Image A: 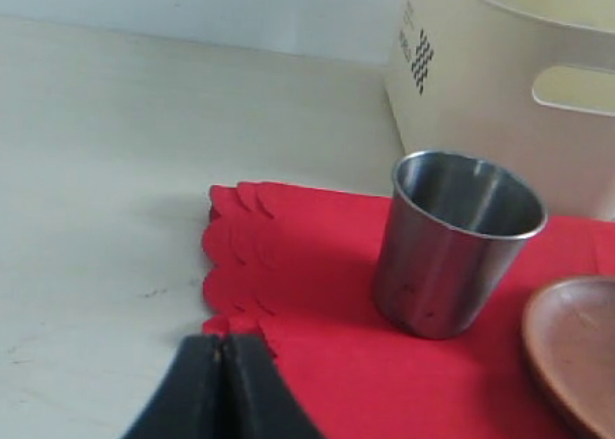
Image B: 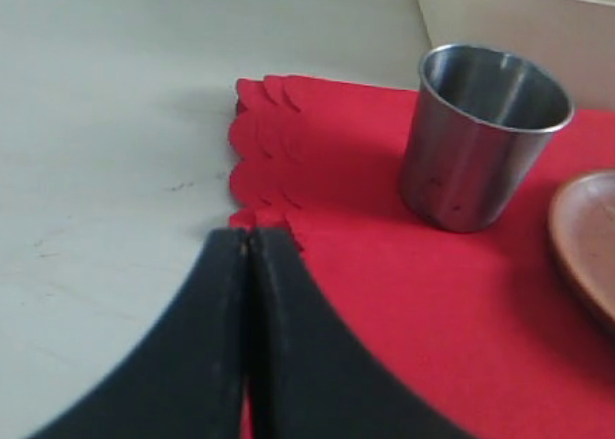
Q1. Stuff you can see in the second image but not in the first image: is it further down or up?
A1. Down.

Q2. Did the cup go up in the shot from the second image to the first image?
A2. No.

